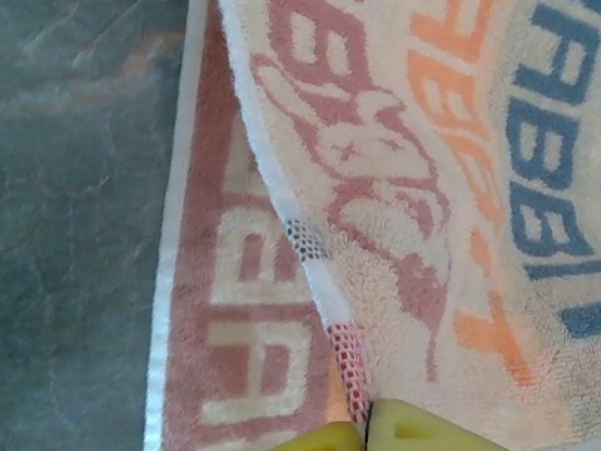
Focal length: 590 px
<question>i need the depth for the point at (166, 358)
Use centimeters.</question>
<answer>The camera is 20.8 cm from the point at (166, 358).</answer>
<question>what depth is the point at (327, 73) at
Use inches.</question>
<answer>I'd say 7.6 in.</answer>
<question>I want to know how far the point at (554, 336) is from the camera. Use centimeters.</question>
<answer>19.1 cm or so.</answer>
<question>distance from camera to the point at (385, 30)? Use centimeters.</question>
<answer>Somewhere near 21.0 cm.</answer>
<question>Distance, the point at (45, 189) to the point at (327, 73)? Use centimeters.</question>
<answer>That's roughly 9.7 cm.</answer>
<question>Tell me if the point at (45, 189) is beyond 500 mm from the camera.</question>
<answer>No.</answer>
